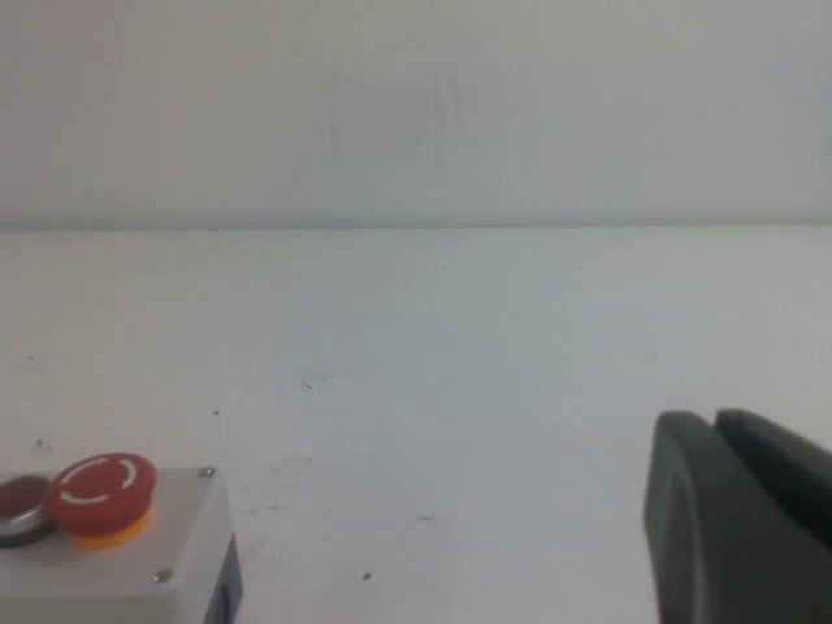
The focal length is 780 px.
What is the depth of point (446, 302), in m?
0.627
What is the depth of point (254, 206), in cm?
76.6
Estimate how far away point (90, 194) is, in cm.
76.6
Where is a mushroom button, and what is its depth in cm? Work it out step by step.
Location: (102, 488)
Edges: (100, 455), (100, 547)
Size in pixels = 547 - 455 = 92 px
Actual size ≈ 3.6 cm
Depth = focal length × actual size / size in pixels = 780 × 3.6 / 92 = 30.5 cm
